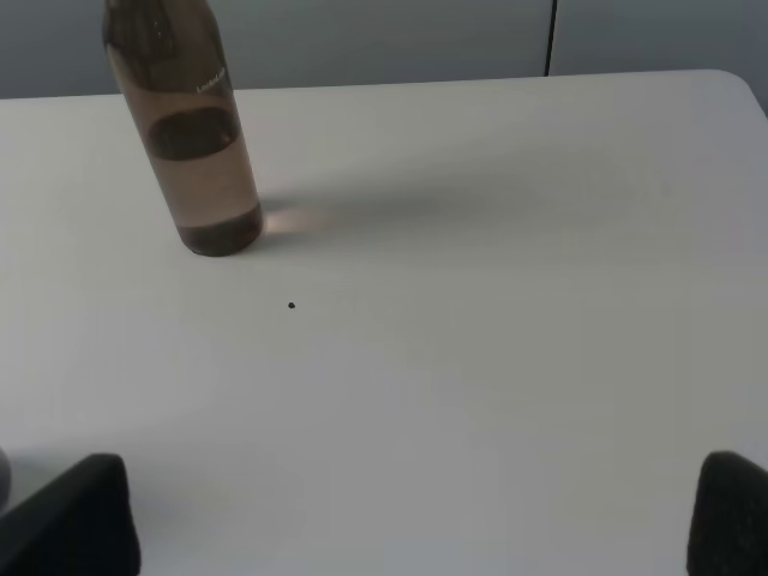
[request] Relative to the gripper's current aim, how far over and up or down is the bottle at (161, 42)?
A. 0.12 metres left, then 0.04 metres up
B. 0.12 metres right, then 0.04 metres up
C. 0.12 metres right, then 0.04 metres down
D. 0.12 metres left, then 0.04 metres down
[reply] A. 0.12 metres left, then 0.04 metres up
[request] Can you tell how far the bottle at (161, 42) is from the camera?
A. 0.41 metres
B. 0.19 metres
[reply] A. 0.41 metres
